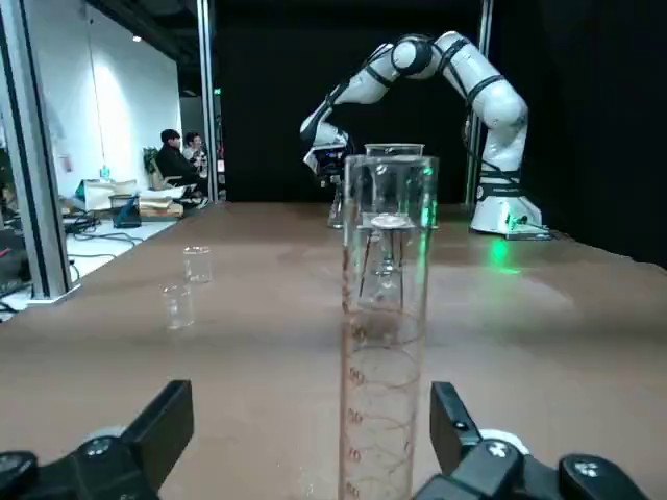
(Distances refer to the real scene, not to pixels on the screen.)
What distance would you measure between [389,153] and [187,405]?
0.11 metres

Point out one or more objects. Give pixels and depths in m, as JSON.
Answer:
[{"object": "cylinder", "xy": [385, 333], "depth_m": 0.139}, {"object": "table", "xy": [261, 302], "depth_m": 0.648}]

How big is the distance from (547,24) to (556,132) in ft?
1.17

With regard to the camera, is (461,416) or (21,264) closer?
(461,416)

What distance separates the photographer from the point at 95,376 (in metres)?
0.43

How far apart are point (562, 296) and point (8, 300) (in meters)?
0.90

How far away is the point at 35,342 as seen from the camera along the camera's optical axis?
505 millimetres

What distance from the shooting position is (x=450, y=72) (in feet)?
3.74

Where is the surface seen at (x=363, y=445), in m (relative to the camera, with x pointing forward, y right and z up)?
(0.153, 0.011, -0.072)

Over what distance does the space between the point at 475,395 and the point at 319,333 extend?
0.702 feet

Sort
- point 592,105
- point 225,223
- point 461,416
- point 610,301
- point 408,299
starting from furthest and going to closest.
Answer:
1. point 225,223
2. point 592,105
3. point 610,301
4. point 408,299
5. point 461,416

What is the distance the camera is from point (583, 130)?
43.63 inches

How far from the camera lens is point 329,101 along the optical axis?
4.134ft

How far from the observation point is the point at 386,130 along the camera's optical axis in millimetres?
1756

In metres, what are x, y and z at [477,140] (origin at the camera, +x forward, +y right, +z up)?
(1.743, 0.616, 0.501)

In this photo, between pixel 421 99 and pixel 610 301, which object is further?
pixel 421 99

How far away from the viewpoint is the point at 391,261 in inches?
5.23

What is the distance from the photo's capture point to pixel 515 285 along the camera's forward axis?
0.73m
